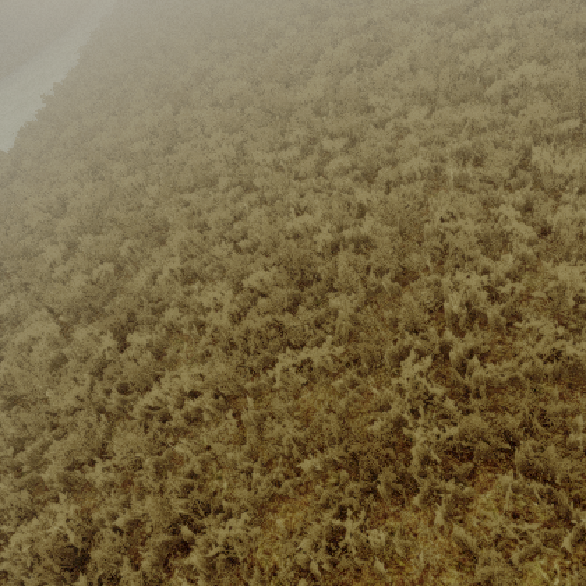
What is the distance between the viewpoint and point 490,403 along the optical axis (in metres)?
4.98

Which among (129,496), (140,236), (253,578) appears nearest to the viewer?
(253,578)

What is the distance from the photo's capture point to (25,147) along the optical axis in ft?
55.5

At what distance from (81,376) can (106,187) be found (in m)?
5.87

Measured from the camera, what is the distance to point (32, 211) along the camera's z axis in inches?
475

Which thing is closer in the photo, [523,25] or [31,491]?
[31,491]

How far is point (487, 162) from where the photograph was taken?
6.98m

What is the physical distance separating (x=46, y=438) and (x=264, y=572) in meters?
3.87

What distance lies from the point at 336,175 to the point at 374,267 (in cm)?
296

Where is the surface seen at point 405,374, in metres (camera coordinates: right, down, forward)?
(1.22, 0.88, 4.92)

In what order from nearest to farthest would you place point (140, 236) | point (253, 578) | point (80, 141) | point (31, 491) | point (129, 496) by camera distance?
point (253, 578), point (129, 496), point (31, 491), point (140, 236), point (80, 141)

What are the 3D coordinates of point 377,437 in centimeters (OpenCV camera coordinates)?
(96, 164, 517)

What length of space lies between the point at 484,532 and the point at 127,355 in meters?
5.41

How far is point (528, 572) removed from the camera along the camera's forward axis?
3.96m

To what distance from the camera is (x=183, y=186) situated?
10.5 meters

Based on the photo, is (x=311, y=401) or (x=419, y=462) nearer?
(x=419, y=462)

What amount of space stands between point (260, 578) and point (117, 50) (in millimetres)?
26503

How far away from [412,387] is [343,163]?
4827 mm

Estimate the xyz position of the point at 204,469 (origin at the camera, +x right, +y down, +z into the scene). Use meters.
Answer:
(-1.09, 2.15, 5.53)

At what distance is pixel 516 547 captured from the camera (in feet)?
12.8

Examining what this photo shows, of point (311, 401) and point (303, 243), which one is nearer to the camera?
point (311, 401)

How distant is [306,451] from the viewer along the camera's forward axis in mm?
5250

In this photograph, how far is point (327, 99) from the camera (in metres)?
10.5
